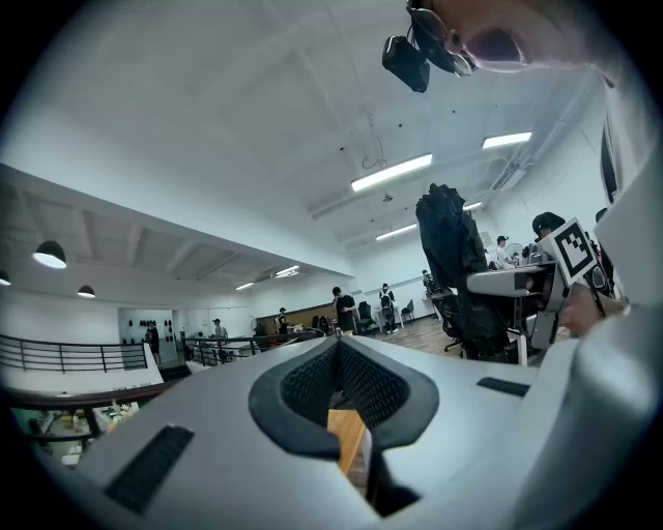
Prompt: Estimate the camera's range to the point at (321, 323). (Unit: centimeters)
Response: Depth: 297.5 centimeters.

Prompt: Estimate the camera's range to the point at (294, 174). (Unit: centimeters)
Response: Depth: 246.1 centimeters.

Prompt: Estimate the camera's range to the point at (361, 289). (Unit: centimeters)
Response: Depth: 536.0 centimeters.

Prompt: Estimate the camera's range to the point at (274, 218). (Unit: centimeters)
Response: Depth: 216.1 centimeters.

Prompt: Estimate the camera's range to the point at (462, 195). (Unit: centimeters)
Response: Depth: 368.3 centimeters.

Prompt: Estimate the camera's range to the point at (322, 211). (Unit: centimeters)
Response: Depth: 338.2 centimeters.

